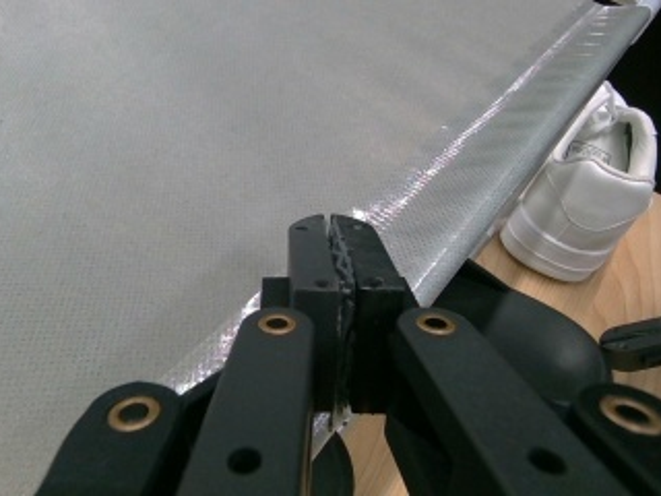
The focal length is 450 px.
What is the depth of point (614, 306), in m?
0.364
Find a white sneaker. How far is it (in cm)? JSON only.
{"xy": [585, 201], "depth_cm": 32.0}
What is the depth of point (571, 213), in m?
0.329
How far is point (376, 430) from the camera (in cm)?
28.4
